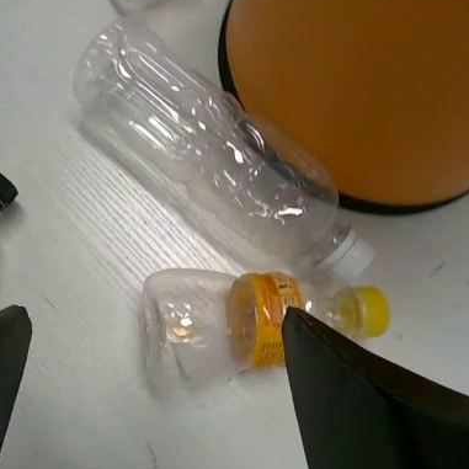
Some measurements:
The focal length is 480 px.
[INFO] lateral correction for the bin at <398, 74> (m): 0.10 right
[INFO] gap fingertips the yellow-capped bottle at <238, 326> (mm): 141
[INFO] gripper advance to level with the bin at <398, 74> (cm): 12
